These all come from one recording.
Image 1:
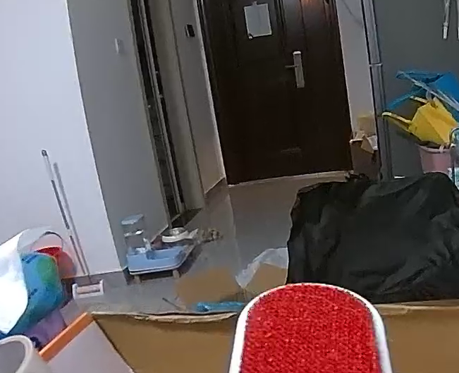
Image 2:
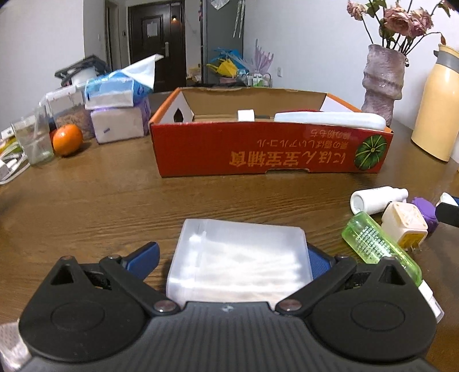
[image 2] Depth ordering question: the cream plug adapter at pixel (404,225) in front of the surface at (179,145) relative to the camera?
yes
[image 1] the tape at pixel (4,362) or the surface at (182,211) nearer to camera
the tape at pixel (4,362)
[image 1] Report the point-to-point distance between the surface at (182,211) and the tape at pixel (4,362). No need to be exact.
12 ft
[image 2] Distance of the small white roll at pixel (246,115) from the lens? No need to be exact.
1 ft
